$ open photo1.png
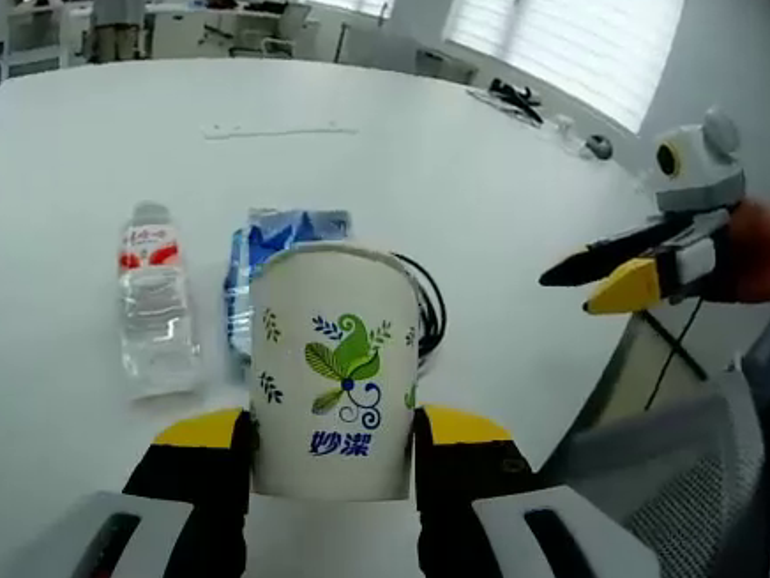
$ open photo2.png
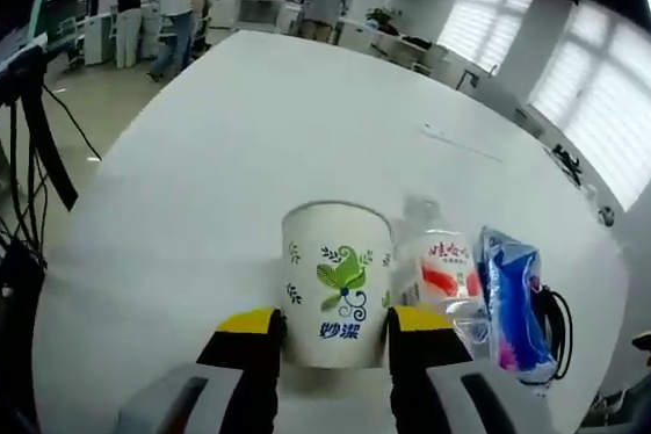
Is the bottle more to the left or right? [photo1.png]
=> Left.
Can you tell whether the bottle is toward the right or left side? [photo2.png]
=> Right.
